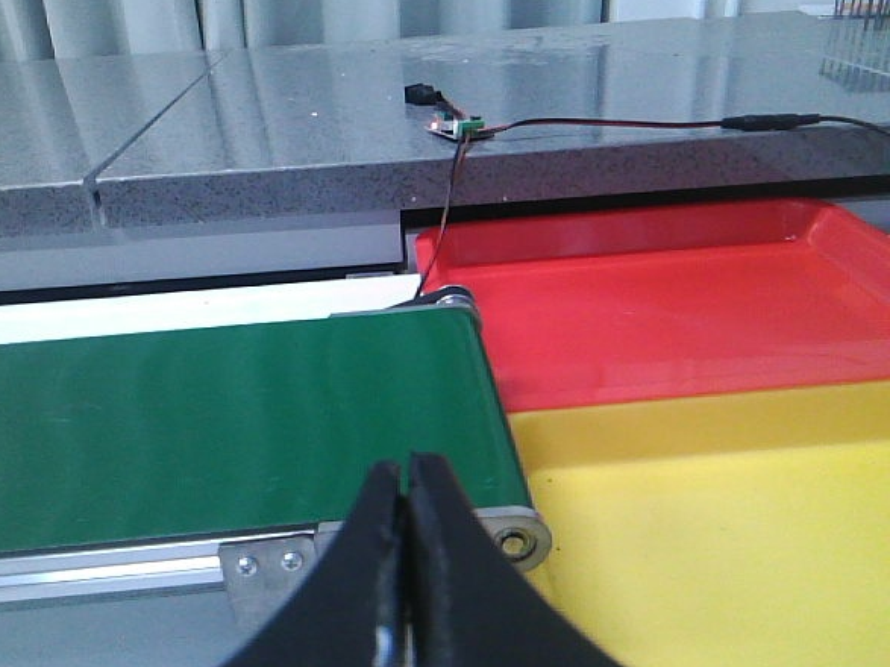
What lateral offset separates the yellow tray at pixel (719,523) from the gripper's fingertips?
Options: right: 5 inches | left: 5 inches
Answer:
right: 5 inches
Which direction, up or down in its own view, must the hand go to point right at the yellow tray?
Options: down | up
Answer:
down
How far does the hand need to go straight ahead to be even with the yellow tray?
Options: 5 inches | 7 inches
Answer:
7 inches
